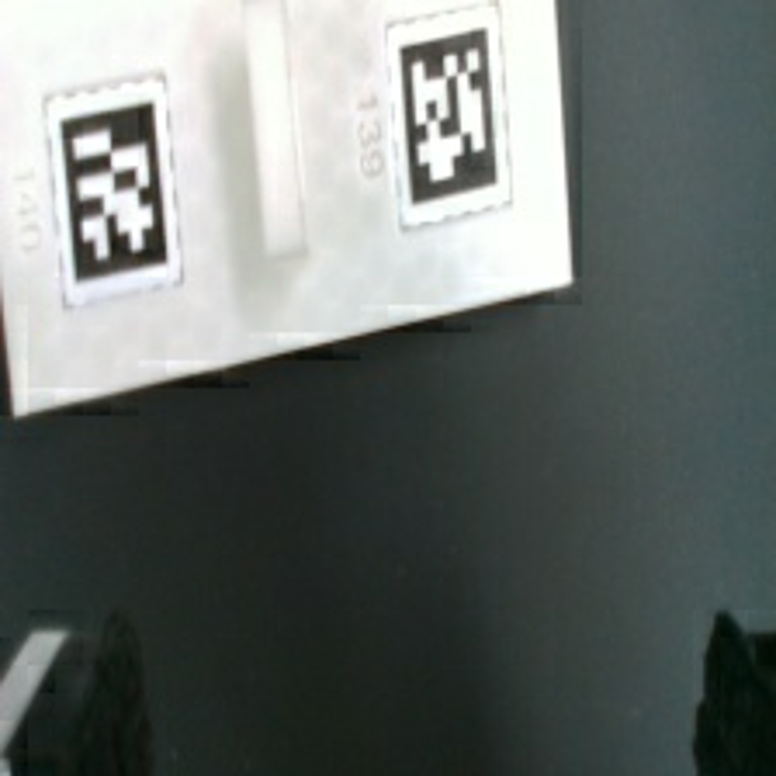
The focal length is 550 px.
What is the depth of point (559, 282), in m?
0.124
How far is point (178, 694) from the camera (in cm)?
13.6
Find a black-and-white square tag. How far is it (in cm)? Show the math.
Location: (112, 150)
Endpoints: (57, 198), (171, 188)
Size in pixels = sqrt((171 - 57)^2 + (198 - 188)^2) = 114 px
Physical size ≈ 2.4 cm
Depth = focal length * physical size / size in pixels = 550 * 2.4 / 114 = 11.6 cm
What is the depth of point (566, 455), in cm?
14.0
